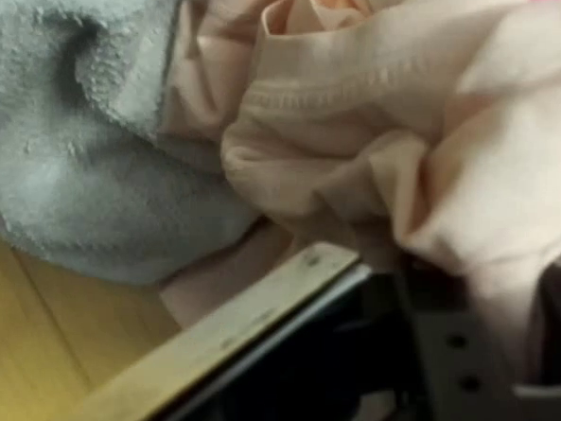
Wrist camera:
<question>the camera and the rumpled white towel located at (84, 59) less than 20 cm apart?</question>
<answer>no</answer>
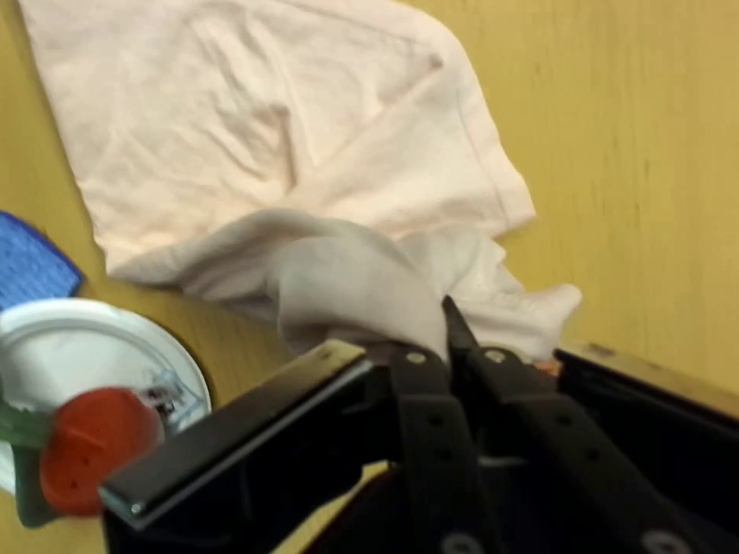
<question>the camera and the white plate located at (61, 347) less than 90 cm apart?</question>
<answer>yes</answer>
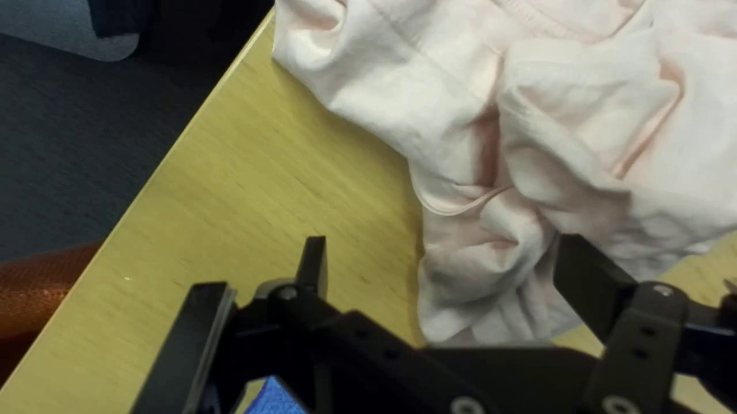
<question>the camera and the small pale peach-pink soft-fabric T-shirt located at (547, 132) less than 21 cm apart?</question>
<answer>yes</answer>
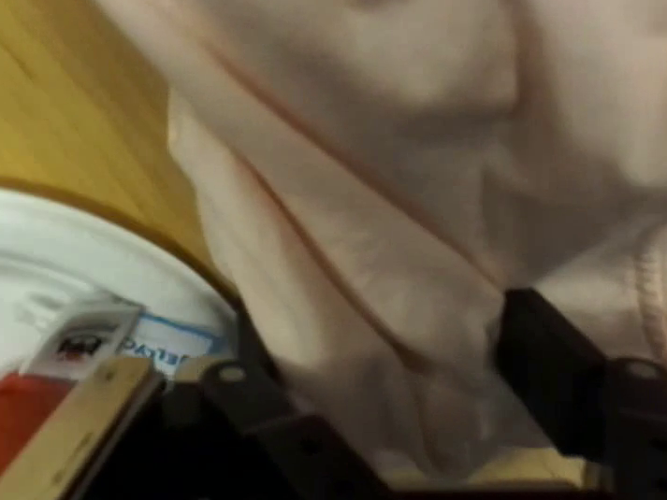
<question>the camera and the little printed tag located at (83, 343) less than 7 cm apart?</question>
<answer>no</answer>
